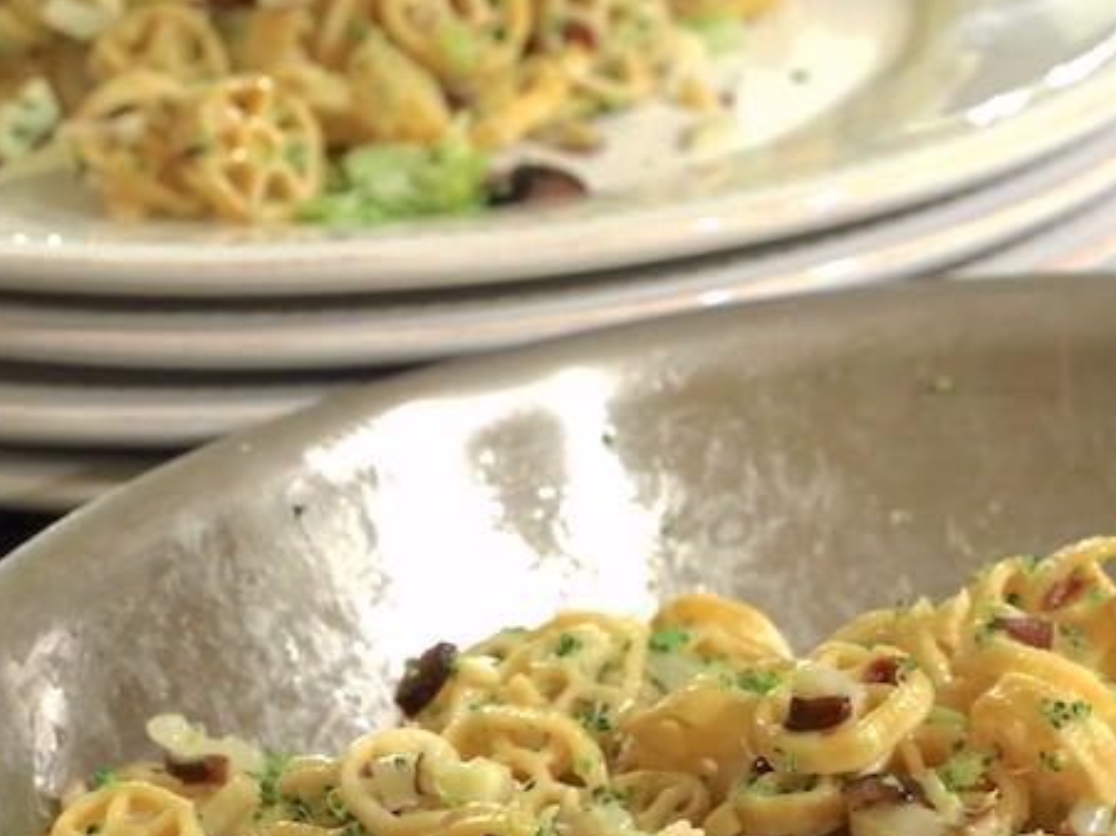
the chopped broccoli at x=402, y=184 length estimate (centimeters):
3.0
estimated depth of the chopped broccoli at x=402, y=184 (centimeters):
74.0
